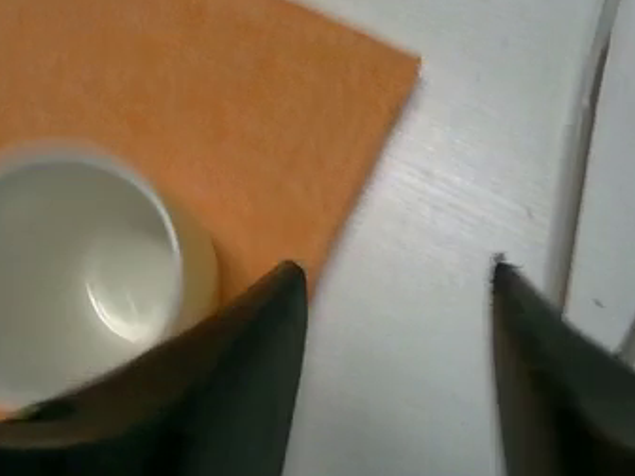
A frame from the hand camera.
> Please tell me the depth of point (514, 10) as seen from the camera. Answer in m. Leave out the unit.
0.341
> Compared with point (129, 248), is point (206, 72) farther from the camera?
Yes.
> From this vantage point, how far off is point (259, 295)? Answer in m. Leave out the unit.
0.124
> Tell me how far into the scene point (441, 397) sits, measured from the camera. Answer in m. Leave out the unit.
0.331
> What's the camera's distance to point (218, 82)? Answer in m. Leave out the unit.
0.338
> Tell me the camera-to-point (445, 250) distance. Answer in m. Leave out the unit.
0.335
